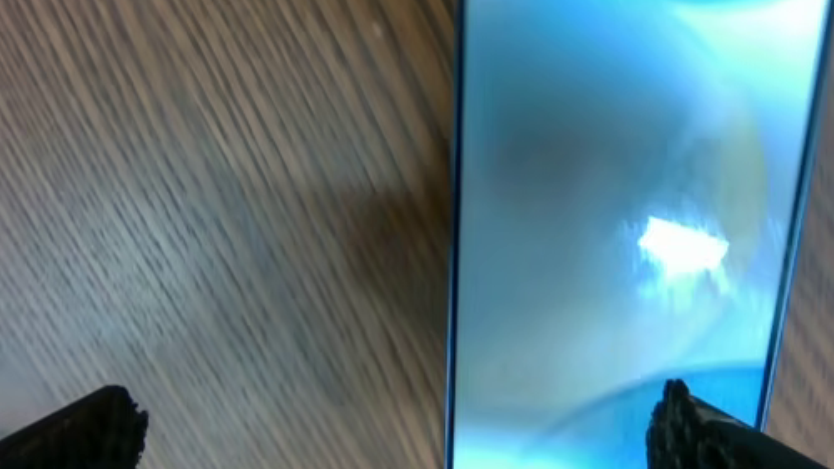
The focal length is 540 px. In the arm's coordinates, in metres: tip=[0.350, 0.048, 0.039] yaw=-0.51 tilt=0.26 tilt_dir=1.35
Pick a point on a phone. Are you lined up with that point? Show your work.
Phone: at (643, 27)
Going straight down, the gripper lands at: (412, 319)
Error right in the image ≈ 0.048 m
Error up in the image ≈ 0.070 m
Image right, in the arm's axes = (cos(yaw), sin(yaw)) = (cos(-0.51), sin(-0.51)) = (0.873, -0.488)
Image up, in the arm's axes = (-sin(yaw), cos(yaw)) = (0.488, 0.873)
Move = error right · image right + error up · image up = 0.048 · (0.873, -0.488) + 0.070 · (0.488, 0.873) = (0.076, 0.038) m
Target = tip + move = (0.350, 0.048) + (0.076, 0.038) = (0.426, 0.086) m
Length of the move = √(0.076² + 0.038²) = 0.085 m
Lined up (within 0.02 m)? 0.085 ≥ 0.02, so no
